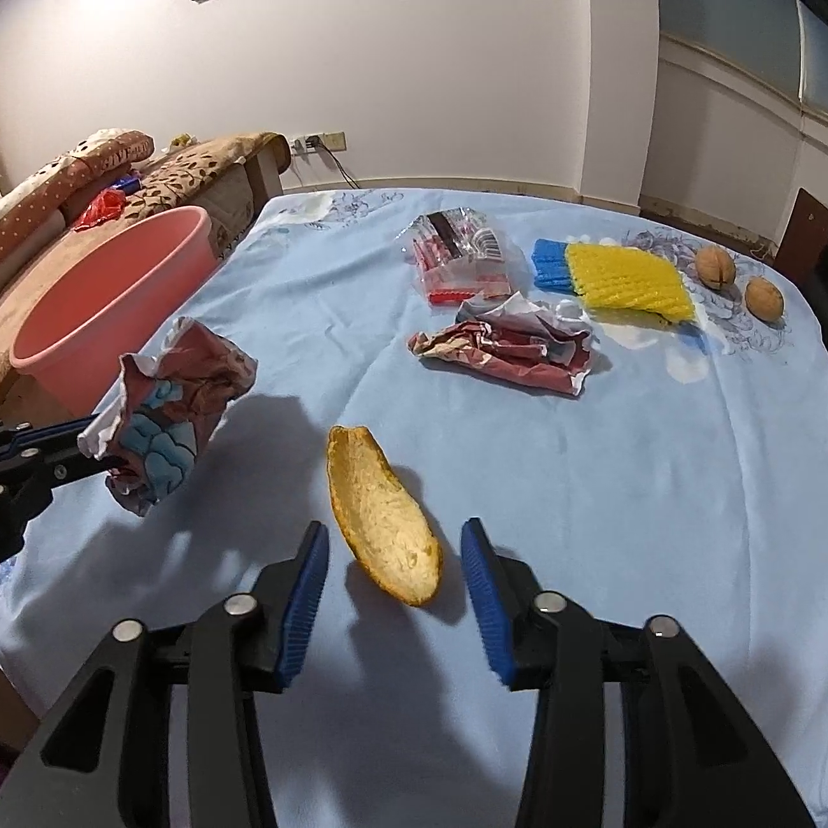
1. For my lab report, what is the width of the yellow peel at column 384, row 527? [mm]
27 mm
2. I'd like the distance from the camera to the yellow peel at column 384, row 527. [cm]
13.1 cm
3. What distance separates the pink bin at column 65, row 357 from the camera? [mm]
195 mm
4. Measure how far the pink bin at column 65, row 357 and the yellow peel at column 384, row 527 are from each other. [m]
0.247 m
